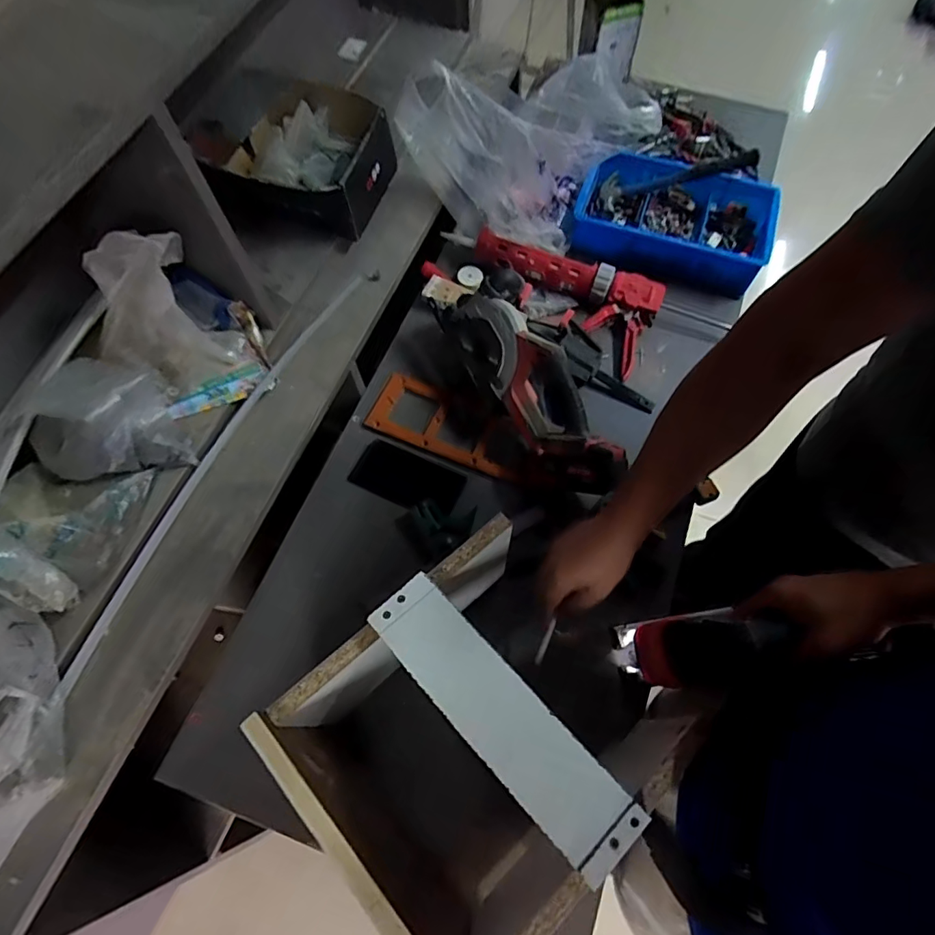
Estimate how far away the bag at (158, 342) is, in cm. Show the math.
Opposite edges: (131, 231), (131, 473)
Physical size ≈ 29.9 cm
Size in pixels = 473 - 231 = 242 px
Focal length ≈ 510 px
Depth = focal length · physical size / size in pixels = 510 · 29.9 / 242 = 63.0 cm
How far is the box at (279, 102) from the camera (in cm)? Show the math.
Opposite edges: (187, 127), (393, 176)
Physical size ≈ 33.6 cm
Size in pixels = √((393 - 187)² + (176 - 127)²) = 212 px
Depth = focal length · physical size / size in pixels = 510 · 33.6 / 212 = 80.8 cm
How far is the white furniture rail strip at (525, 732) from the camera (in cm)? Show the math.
Opposite edges: (391, 596), (623, 856)
Physical size ≈ 31.4 cm
Size in pixels = √((623 - 391)² + (856 - 596)²) = 348 px
Depth = focal length · physical size / size in pixels = 510 · 31.4 / 348 = 46.0 cm
